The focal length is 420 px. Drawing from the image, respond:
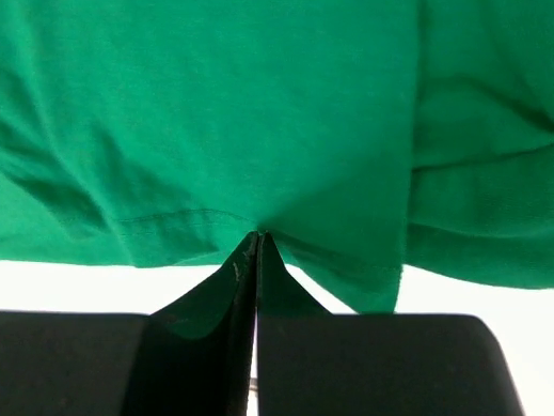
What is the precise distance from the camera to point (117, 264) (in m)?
0.219

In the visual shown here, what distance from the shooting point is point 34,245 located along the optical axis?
23.3 centimetres

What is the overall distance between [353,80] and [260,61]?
0.086 feet

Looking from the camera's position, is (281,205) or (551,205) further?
(281,205)

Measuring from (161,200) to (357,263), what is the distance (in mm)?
77

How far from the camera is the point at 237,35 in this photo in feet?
0.366

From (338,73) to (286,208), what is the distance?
0.049 metres

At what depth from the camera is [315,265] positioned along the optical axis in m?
0.153

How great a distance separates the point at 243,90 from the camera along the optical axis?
121 millimetres

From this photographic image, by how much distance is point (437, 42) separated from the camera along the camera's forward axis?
98 millimetres

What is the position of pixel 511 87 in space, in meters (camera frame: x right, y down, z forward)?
(0.057, -0.029, 0.099)

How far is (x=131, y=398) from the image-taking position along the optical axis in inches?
1.30

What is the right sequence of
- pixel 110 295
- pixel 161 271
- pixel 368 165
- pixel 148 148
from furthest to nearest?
pixel 110 295
pixel 161 271
pixel 148 148
pixel 368 165

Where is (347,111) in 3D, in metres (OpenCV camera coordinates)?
(0.019, -0.027, 0.115)

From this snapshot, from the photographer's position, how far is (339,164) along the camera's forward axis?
4.94 inches

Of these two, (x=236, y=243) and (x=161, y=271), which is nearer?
(x=236, y=243)

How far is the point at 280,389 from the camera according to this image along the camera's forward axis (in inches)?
1.23

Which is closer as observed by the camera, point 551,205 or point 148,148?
point 551,205

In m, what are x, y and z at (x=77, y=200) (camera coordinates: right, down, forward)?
(-0.084, -0.003, 0.176)

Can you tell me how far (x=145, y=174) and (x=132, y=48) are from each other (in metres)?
0.048

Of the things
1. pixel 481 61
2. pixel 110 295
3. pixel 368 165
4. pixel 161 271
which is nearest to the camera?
pixel 481 61

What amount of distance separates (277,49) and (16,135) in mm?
113
